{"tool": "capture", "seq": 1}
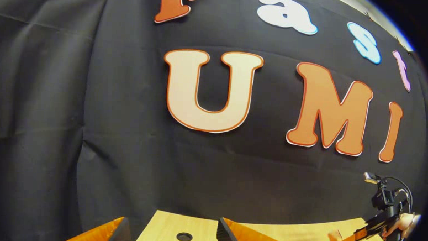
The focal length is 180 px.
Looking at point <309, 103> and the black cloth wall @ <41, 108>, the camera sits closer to the black cloth wall @ <41, 108>.
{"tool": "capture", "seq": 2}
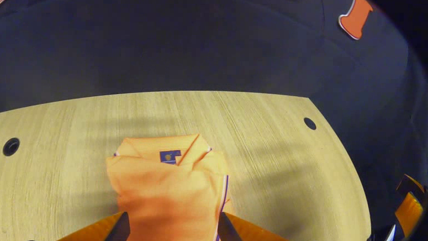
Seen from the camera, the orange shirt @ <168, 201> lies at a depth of 9.9in.
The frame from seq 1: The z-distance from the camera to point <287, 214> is 23.4in.
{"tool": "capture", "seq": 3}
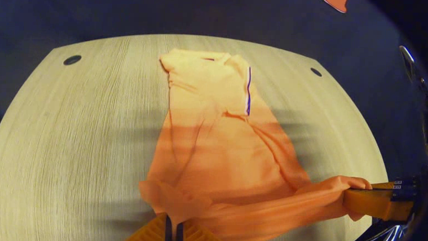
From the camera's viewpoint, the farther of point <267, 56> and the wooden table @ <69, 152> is point <267, 56>.
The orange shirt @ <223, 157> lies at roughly 10.2in from the camera.
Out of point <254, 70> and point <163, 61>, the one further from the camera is point <254, 70>.
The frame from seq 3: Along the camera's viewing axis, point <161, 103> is 12.5in out.
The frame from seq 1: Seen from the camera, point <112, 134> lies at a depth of 22.5in.
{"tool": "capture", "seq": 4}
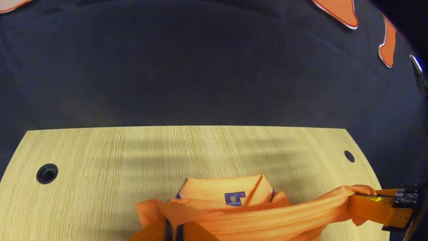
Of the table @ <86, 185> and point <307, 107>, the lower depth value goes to the table @ <86, 185>.
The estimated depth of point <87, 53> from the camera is 8.5in.
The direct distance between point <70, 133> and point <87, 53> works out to 10.0in.
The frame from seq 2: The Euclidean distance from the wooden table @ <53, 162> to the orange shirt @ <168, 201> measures 10.0in.
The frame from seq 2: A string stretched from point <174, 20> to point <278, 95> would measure 18.5in.
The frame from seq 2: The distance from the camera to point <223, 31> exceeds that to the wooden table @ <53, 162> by 4.1in.
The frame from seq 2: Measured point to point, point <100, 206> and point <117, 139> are 6.3in apart.
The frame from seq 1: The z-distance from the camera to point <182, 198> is 25.0in.
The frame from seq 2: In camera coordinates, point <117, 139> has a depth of 12.6in.
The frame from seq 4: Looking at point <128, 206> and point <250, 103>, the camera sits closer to point <128, 206>.
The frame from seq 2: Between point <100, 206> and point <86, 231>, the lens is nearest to point <86, 231>.
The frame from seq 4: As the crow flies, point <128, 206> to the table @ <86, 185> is 3.9in.
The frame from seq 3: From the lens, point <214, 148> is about 10.5in away.
